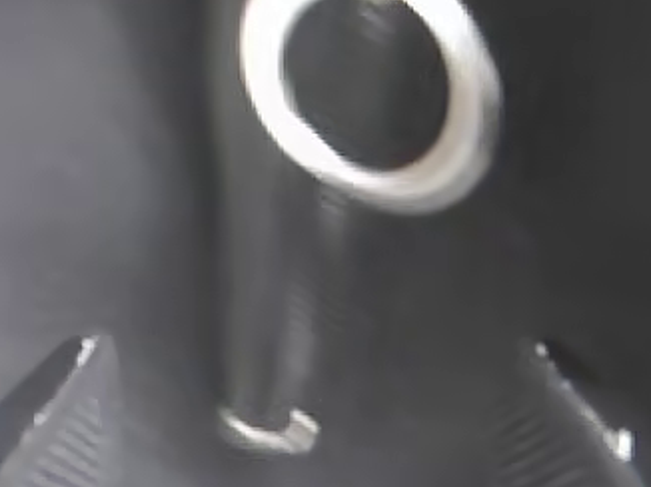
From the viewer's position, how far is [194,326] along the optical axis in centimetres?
15.3

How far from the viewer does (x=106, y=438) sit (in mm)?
110

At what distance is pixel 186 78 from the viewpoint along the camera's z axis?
0.447 feet

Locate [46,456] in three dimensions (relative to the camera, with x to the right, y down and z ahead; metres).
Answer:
(-0.025, 0.019, 0.091)

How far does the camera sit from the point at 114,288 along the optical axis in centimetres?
15.7

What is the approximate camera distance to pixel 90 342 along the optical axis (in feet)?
0.373

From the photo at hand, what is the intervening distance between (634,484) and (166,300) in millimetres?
84

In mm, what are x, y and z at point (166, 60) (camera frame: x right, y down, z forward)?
(-23, -26, 137)

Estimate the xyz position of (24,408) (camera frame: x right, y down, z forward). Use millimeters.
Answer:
(-29, 16, 97)

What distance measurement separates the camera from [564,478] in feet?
0.316

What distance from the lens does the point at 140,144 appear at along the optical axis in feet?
0.477

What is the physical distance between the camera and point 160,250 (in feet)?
0.496

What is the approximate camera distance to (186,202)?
146 millimetres
